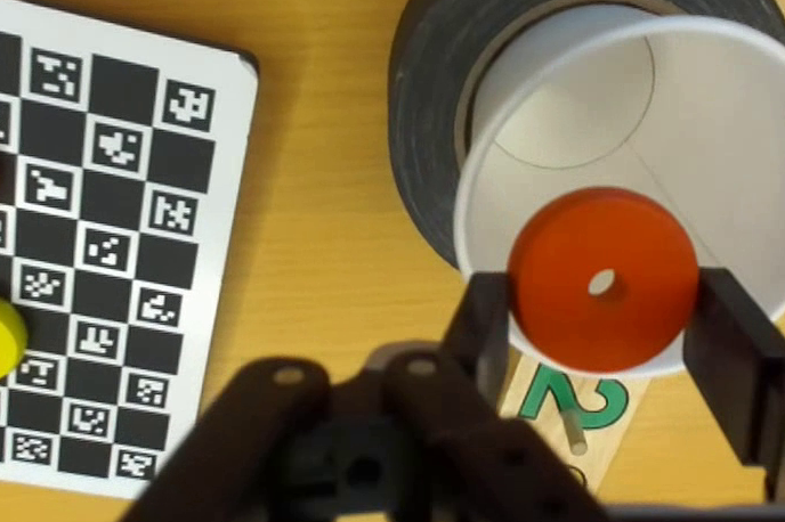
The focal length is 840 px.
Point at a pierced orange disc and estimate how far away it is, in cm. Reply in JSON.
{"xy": [601, 262], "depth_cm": 16.1}
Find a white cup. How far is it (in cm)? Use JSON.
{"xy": [662, 106], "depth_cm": 27.3}
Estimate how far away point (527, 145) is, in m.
0.286
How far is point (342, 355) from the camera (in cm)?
32.8
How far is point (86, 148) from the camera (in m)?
0.267
